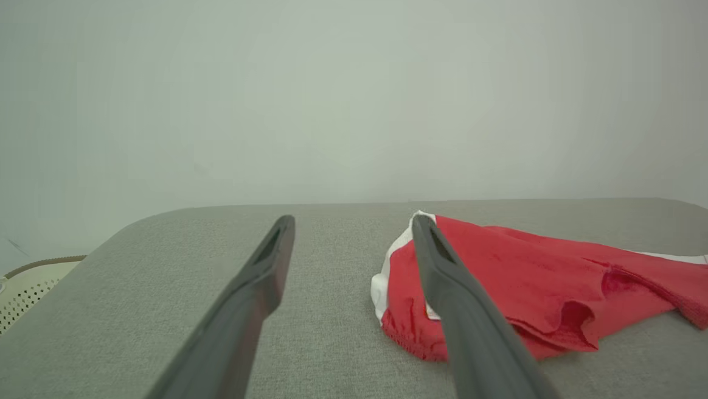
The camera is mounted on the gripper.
**Question:** The surface at (336, 159) is how far from the camera?
**Answer:** About 60.9 centimetres

**Question:** Give the depth of the surface at (236, 105) relative to the camera.
**Answer:** About 54.9 centimetres

**Question:** Which has more distance from the camera: the surface at (410, 383) or the surface at (354, 105)?
**Answer:** The surface at (354, 105)

**Question:** Please tell me the depth of the surface at (230, 42) as seen from the camera.
**Answer:** About 50.8 centimetres

**Question:** If you measured straight from the surface at (236, 105) to the surface at (410, 383) with a ruler, what would you get?
**Answer:** About 52.7 centimetres

**Question:** In this picture, how far from the camera is the surface at (527, 10)?
**Answer:** About 53.8 centimetres

